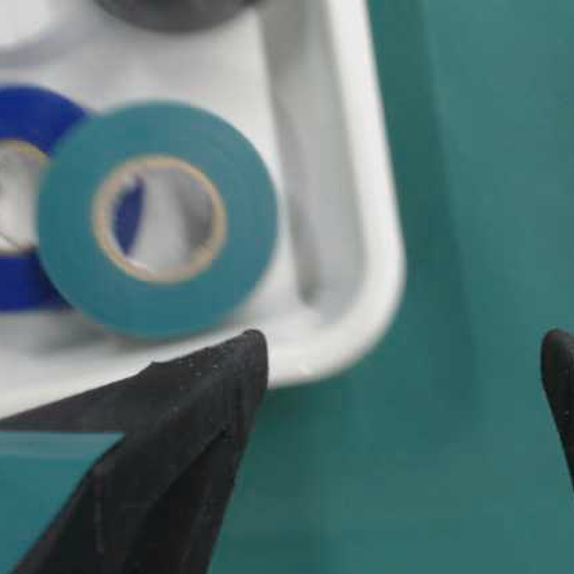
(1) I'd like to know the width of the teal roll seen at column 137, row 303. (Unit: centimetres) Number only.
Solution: 7
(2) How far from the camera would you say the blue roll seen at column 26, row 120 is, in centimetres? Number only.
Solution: 28
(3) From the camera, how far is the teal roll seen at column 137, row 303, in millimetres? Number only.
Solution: 255
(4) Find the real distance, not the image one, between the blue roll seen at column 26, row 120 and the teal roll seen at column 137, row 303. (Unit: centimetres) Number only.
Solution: 7
